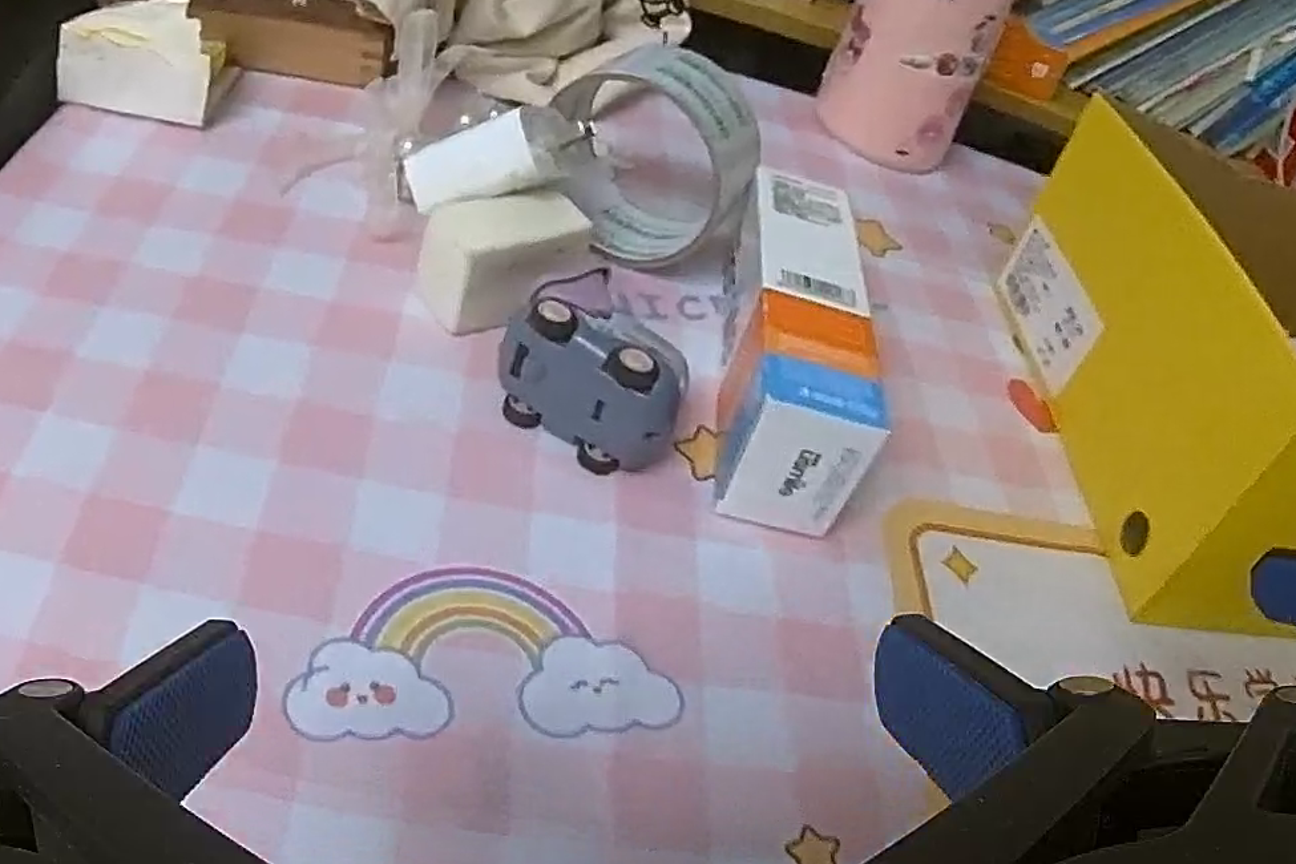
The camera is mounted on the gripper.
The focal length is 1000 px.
Q1. Splitting the image with a vertical line between the cream block near (501, 257) and the pink tumbler near (924, 17), is the cream block near (501, 257) in the right or left part?
A1. left

Q2. If the arm must approach the pink tumbler near (924, 17) from the side without crossing over the cream block near (501, 257) in the image, should it come from the left or right?
A2. right

Q3. If the camera focused exactly on the pink tumbler near (924, 17), would the cream block near (501, 257) be blurred because it lies in front of the focus or behind the focus?
A3. in front of the focus

Q4. To slide the tissue box near (142, 61) toward the centre of the photo, which side of it should I push, right or left?
A4. left

Q5. If a gripper is opened to exactly fit the pink tumbler near (924, 17) and then used on the grey toy car near (594, 383), would the opening be too narrow or too wide?
A5. too wide

Q6. Which side of the image centre is crowded by the open yellow box near (1191, 402), left or right?
A6. right

